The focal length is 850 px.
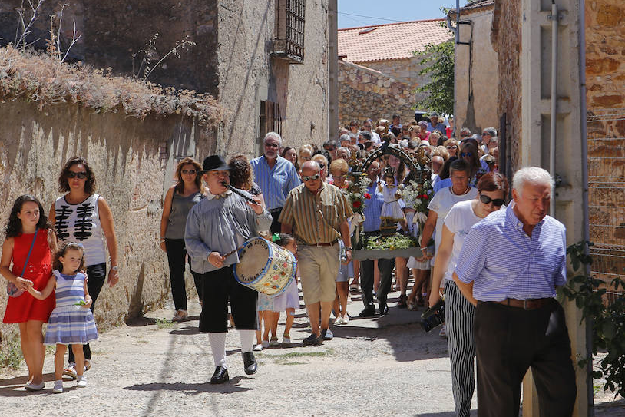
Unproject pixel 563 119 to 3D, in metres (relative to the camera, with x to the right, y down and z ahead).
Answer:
(1.65, -0.58, 5.56)

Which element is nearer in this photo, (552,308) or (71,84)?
(552,308)

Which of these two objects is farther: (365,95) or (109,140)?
(365,95)

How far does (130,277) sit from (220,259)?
3520 mm

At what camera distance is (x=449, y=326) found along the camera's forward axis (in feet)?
19.1

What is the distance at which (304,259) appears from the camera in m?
9.11

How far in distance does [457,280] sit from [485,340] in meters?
0.41

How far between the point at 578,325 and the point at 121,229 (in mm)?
6261

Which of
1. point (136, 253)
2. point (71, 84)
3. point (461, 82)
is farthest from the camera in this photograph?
point (461, 82)

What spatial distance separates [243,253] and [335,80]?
1486 cm

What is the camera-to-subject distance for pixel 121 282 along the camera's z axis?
10173mm

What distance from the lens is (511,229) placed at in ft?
14.9

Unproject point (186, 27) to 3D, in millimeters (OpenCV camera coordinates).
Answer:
(-1955, -2822, 13279)

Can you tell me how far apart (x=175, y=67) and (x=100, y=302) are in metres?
4.97

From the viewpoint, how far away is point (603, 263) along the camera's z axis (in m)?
8.51

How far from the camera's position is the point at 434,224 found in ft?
26.4

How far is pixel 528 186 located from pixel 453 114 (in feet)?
94.8

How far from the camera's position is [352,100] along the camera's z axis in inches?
1323

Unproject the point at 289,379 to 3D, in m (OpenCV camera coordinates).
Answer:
(-0.21, 1.51, 7.46)

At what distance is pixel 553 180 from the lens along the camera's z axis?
17.8 ft

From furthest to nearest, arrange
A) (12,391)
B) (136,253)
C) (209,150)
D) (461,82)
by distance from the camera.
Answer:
(461,82)
(209,150)
(136,253)
(12,391)

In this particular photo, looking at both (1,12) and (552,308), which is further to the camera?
(1,12)

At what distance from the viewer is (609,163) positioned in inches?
351
